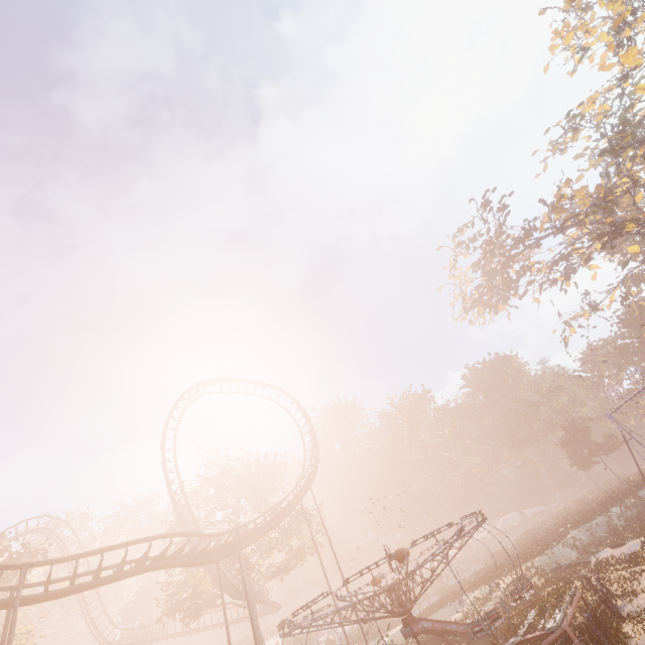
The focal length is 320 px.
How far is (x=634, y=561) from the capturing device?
46.9ft

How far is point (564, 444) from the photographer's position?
4406 centimetres

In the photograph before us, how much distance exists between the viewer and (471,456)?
7300 cm

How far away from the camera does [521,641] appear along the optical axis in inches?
389

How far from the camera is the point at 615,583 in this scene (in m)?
12.7

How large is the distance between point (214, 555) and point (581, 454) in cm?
4821

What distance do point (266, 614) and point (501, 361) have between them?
56.9 metres

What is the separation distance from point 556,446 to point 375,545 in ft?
151

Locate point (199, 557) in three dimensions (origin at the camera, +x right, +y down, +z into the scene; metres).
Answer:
(-6.97, 13.28, 18.20)

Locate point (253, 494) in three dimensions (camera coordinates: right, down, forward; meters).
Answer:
(-7.08, 17.62, 33.06)

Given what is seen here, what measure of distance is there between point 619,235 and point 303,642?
52.1 m

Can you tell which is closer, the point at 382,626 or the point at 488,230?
the point at 488,230

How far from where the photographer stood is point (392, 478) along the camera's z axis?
70938 mm

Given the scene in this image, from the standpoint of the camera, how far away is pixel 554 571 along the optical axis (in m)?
19.8

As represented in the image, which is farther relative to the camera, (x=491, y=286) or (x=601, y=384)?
(x=601, y=384)

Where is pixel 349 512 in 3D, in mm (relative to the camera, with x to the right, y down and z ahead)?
(6061, 43112, 73188)

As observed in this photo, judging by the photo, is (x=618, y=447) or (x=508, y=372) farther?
(x=508, y=372)

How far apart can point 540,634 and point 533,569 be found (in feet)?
52.7

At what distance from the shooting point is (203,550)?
1833cm

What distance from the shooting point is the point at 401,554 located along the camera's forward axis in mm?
11188

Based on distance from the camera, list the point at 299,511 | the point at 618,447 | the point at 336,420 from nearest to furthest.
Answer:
the point at 299,511 → the point at 618,447 → the point at 336,420

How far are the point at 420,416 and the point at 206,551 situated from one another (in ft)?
220

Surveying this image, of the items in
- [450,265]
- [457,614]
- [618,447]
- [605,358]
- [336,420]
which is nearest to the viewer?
[457,614]
